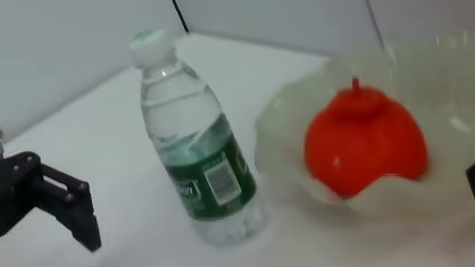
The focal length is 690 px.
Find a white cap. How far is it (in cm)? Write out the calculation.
Pixel: (152, 47)
Opposite edges: (130, 48), (174, 48)
Apparent size = 174 - 130 = 44 px
Actual size ≈ 3.2 cm
Depth = focal length * actual size / apparent size = 690 * 3.2 / 44 = 50.2 cm
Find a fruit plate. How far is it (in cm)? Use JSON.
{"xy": [443, 78], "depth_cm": 57.4}
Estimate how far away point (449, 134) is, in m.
0.54
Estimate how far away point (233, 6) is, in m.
0.88
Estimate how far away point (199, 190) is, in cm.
52.1
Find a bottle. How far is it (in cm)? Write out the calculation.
Pixel: (188, 126)
Opposite edges: (142, 32), (242, 241)
Apparent size = sqrt((242 - 142)^2 + (241 - 32)^2) = 232 px
Actual size ≈ 18.3 cm
Depth = focal length * actual size / apparent size = 690 * 18.3 / 232 = 54.4 cm
